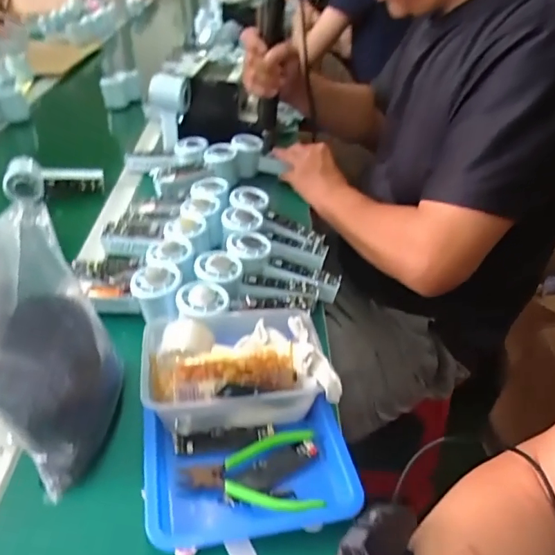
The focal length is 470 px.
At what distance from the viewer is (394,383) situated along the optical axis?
75.1 cm

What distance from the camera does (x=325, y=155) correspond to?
80.7 cm

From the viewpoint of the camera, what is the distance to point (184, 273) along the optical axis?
548mm

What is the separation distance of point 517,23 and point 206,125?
1.861 feet

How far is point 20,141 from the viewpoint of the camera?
105.5 centimetres

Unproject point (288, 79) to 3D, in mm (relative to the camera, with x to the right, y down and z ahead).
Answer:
(17, -317, 797)

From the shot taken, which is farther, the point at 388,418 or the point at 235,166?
the point at 235,166

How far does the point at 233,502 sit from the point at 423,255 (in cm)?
35.7

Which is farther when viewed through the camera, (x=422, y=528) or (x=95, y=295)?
(x=95, y=295)

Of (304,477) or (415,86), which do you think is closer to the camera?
(304,477)

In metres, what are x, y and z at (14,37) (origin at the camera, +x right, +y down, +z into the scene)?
(-0.841, -0.758, 1.550)

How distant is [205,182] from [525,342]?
31.85 inches

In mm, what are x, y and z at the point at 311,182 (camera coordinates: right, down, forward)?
(54, -151, 780)

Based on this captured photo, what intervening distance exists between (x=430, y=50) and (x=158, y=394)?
625 millimetres

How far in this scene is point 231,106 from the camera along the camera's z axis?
0.917 meters

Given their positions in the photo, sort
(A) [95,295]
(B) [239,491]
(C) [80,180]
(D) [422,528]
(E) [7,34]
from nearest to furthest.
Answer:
(D) [422,528], (B) [239,491], (A) [95,295], (C) [80,180], (E) [7,34]

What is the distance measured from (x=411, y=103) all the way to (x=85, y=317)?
56.9 centimetres

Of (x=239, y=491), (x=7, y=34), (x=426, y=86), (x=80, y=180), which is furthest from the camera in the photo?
(x=7, y=34)

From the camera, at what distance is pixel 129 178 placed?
87.3 centimetres

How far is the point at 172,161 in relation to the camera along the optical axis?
0.837m

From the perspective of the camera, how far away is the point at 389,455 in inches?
39.76

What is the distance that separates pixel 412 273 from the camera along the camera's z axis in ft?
1.938

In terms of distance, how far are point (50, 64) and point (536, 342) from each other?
1.747m
